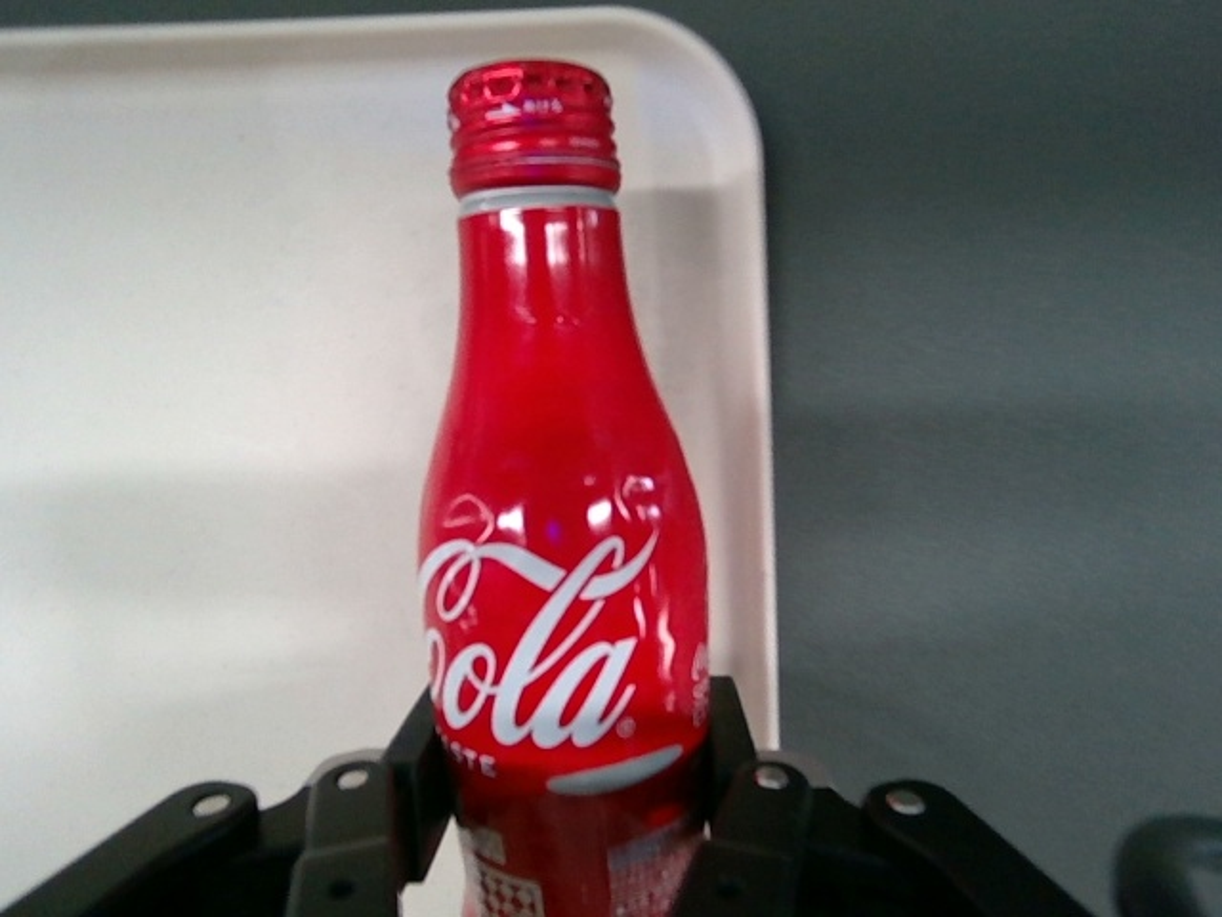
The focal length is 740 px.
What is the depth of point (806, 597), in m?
0.19
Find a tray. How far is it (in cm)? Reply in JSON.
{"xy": [231, 268], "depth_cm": 17.6}
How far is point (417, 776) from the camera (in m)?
0.12
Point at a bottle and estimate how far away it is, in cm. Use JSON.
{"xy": [562, 535], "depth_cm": 10.9}
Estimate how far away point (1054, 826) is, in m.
0.20
